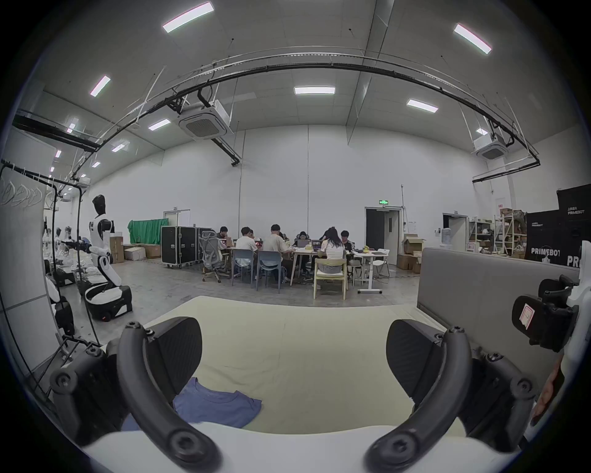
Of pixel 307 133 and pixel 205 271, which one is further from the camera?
pixel 307 133

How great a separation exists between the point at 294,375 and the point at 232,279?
335.0 centimetres

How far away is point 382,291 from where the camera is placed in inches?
118.51

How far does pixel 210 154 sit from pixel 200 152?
2.065ft

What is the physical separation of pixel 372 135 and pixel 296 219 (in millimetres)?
4584

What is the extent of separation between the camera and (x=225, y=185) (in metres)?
6.299

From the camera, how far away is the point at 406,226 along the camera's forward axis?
572.1cm

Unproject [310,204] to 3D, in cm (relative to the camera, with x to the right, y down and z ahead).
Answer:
(49.8, -116.3, 602.0)

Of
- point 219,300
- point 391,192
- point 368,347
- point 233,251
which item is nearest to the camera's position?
point 368,347

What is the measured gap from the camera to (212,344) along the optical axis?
75.9 centimetres

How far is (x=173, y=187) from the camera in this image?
256.99 inches

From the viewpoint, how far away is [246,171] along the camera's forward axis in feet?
20.415

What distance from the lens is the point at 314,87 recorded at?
3870 millimetres

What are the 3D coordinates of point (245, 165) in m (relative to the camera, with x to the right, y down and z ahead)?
(-1.955, -2.761, 6.226)

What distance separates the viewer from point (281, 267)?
3339 millimetres

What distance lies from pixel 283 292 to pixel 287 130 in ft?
19.606

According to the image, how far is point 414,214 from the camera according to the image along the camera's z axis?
5.687 metres

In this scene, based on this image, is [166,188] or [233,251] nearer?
[233,251]

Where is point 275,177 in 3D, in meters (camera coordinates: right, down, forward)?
(-0.725, -2.169, 6.122)

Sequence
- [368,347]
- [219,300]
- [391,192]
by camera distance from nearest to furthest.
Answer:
1. [368,347]
2. [219,300]
3. [391,192]

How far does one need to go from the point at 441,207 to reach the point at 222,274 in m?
8.312

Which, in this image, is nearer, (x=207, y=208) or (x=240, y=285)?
(x=240, y=285)

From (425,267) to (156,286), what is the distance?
14.083 ft
